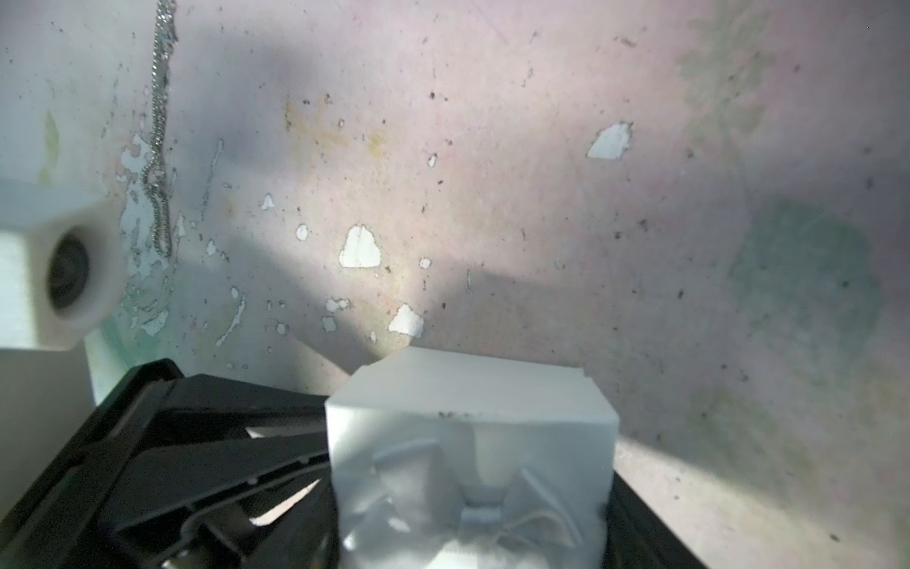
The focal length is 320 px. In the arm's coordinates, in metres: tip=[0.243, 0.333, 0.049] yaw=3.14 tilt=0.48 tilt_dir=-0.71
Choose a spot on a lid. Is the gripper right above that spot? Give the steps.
Lid: pixel (472, 468)
Where the gripper would land: (461, 477)
Offset right in the image: about 0.010 m
Offset up in the image: about 0.016 m
Image right, in the arm's axes = (cos(yaw), sin(yaw)) = (cos(3.14), sin(3.14)) = (-1.000, 0.002)
Image up, in the arm's axes = (-sin(yaw), cos(yaw)) = (-0.002, -1.000)
Move = offset right * image right + offset up * image up = 0.010 * (-1.000, 0.002) + 0.016 * (-0.002, -1.000) = (-0.010, -0.016) m
Goal = tip + move = (0.243, 0.333) + (-0.010, -0.016) = (0.233, 0.317) m
Length of the move = sqrt((-0.010)^2 + (-0.016)^2) = 0.019 m
Lined up (within 0.02 m)? 0.019 < 0.02, so yes
